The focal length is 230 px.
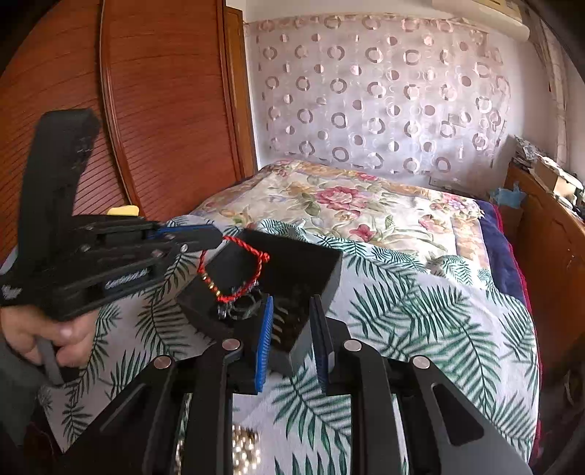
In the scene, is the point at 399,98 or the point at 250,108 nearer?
the point at 399,98

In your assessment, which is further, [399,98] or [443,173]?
[443,173]

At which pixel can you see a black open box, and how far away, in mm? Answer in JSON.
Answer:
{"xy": [293, 263], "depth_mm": 260}

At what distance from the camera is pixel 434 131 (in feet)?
4.548

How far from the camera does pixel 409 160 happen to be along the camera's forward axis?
1.647 meters

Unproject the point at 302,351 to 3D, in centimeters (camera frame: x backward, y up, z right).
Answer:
(-17.6, -8.8, 0.9)

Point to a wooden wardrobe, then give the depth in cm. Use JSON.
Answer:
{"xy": [154, 110], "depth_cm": 69.4}

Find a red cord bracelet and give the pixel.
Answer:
[259, 254]

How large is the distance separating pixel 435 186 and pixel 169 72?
6.794 ft

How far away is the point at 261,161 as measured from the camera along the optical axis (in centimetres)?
230.5

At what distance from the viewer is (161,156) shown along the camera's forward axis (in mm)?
819

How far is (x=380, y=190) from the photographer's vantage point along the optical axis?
1.117m

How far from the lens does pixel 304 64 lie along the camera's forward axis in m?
1.502

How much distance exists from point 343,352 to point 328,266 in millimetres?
166

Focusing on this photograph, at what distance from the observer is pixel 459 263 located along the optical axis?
1.926 feet

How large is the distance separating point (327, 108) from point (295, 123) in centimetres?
35.2

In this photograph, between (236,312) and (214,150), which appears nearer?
(236,312)

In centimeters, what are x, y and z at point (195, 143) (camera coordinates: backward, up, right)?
(-97.5, 52.1, -48.5)

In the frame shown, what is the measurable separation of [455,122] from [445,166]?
40.6 cm

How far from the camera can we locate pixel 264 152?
222.6 centimetres
